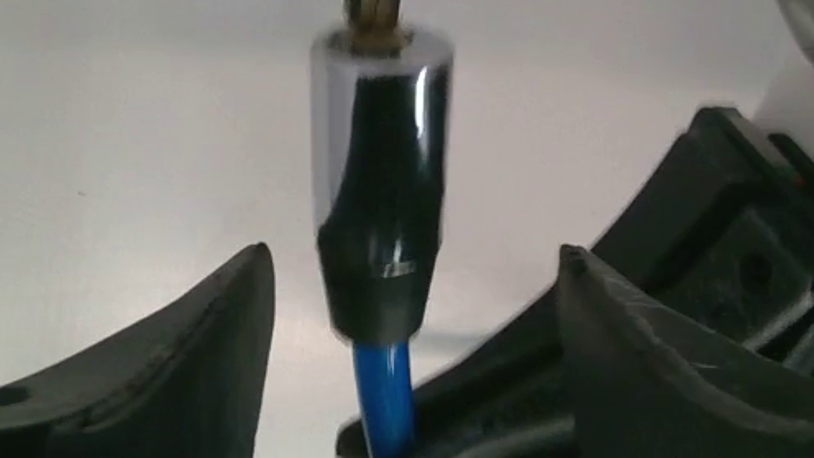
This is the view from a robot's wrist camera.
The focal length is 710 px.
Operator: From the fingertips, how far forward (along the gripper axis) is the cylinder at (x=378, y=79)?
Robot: 19 millimetres
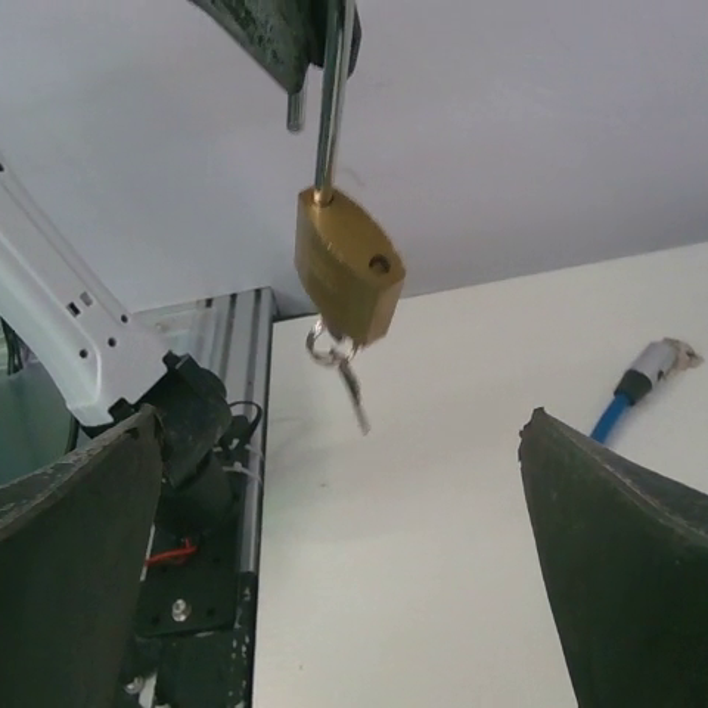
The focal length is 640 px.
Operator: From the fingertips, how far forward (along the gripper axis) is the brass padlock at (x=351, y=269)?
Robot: 18 millimetres
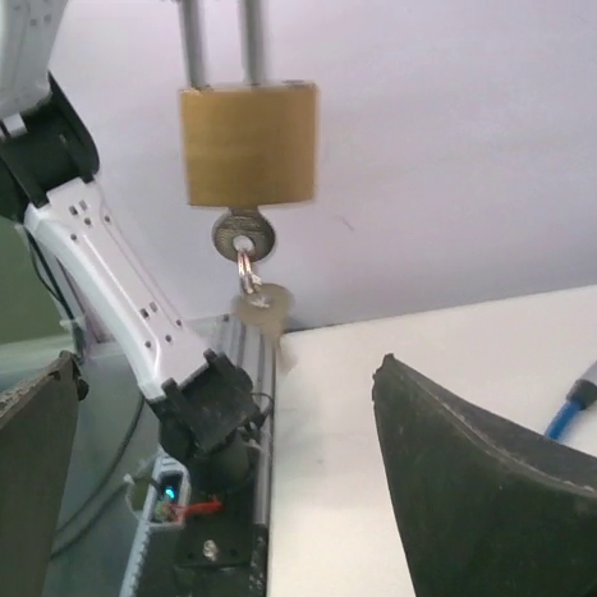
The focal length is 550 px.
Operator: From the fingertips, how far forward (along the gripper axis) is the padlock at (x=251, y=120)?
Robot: 29 millimetres
